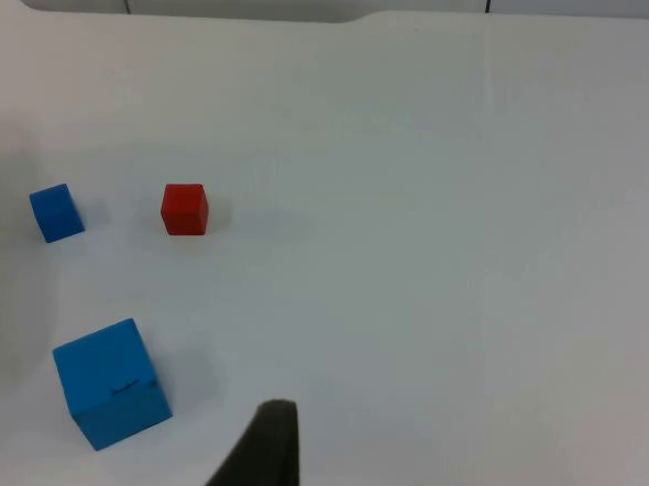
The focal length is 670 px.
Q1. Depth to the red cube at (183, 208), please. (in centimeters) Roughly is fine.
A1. It's roughly 50 centimeters from the lens.

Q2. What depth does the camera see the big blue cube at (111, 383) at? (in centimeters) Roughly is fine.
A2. 38 centimeters.

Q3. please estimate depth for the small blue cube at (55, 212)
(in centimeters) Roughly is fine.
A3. 51 centimeters.

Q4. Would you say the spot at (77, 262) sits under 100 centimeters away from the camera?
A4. yes

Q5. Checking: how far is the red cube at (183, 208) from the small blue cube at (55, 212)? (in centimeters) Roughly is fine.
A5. It's about 10 centimeters.

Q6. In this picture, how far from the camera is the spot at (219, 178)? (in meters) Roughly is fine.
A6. Looks like 0.57 meters.

